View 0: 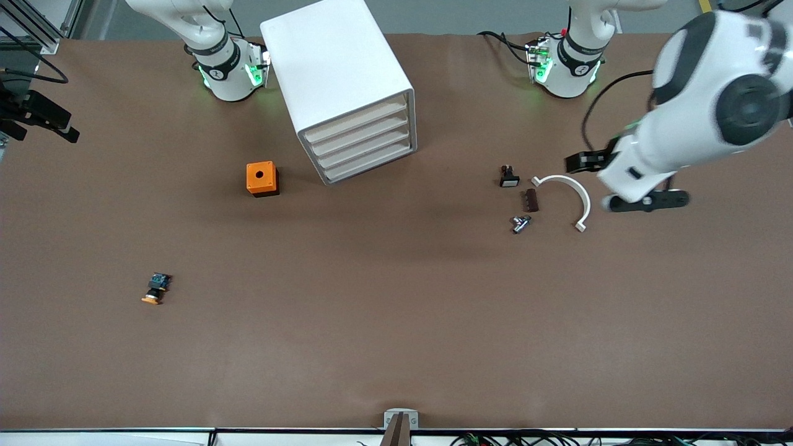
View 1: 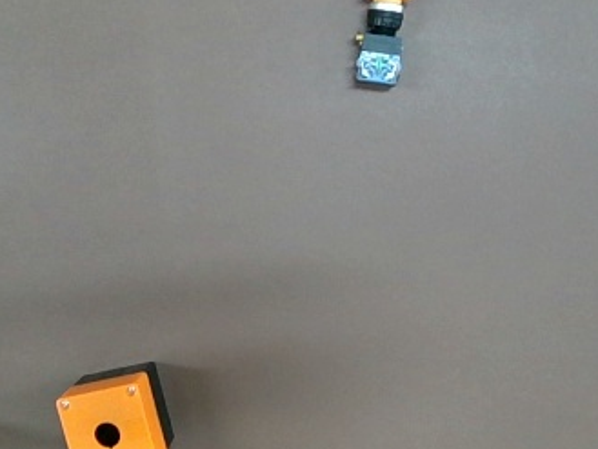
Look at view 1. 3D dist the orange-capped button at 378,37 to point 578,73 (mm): 177
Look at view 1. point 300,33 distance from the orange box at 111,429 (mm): 374
